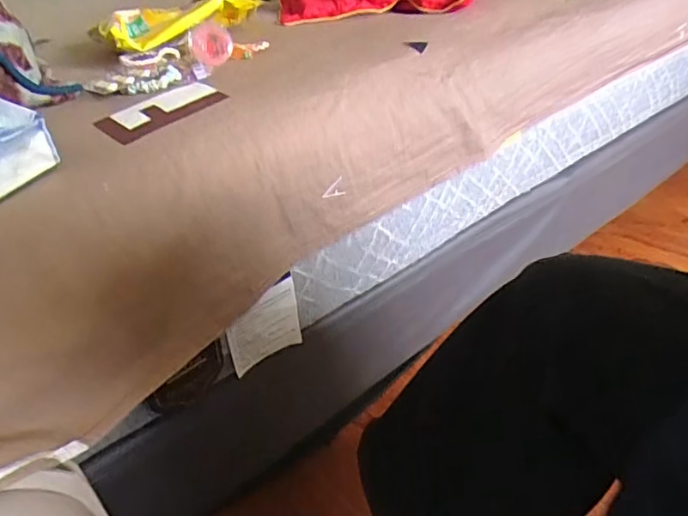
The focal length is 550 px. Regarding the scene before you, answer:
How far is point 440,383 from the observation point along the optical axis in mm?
472

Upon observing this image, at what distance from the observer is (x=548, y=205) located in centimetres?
83.7

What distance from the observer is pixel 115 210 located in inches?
15.96

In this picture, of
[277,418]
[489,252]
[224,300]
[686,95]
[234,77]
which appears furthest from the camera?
[686,95]

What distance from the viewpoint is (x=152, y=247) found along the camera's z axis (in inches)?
16.38

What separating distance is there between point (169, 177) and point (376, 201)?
9.01 inches

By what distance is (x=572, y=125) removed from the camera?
30.52 inches

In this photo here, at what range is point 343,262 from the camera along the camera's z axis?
58.0 centimetres

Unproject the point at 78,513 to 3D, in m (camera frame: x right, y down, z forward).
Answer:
(-0.166, 0.159, 0.352)

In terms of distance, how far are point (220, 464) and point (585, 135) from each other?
67.4 centimetres

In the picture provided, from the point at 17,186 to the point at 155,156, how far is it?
0.318 ft

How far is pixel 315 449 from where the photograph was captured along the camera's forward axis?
79.5 cm

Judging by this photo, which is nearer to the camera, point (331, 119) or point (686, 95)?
point (331, 119)

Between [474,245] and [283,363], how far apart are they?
324mm

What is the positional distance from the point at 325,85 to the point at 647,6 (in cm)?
60.0

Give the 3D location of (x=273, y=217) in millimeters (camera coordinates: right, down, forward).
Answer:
(-63, -37, 490)

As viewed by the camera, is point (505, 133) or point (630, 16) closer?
point (505, 133)

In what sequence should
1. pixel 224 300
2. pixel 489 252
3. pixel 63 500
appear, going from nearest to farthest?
pixel 63 500
pixel 224 300
pixel 489 252

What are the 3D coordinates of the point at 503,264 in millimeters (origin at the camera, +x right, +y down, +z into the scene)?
(237, 8, 825)

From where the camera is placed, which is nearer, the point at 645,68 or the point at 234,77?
the point at 234,77

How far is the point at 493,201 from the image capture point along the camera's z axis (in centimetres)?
73.1

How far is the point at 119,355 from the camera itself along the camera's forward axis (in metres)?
0.410

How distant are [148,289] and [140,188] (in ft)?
0.254
